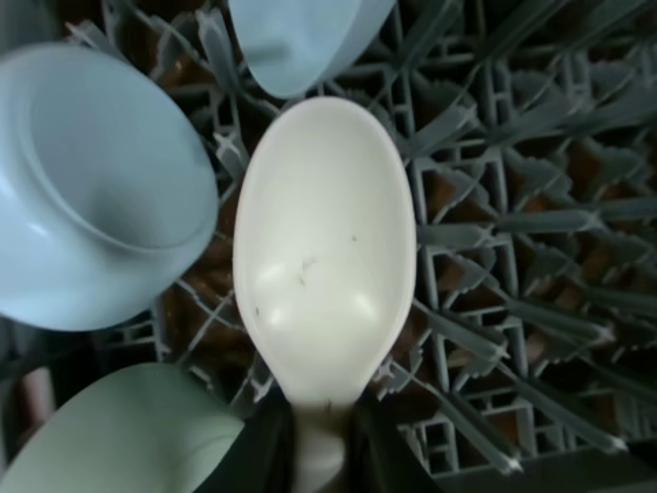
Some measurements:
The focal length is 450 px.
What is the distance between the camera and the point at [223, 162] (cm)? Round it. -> 20
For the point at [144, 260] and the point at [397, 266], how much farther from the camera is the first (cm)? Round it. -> 7
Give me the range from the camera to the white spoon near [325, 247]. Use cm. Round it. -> 10
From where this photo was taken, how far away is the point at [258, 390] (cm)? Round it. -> 26
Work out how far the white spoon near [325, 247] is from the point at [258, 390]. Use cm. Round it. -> 19
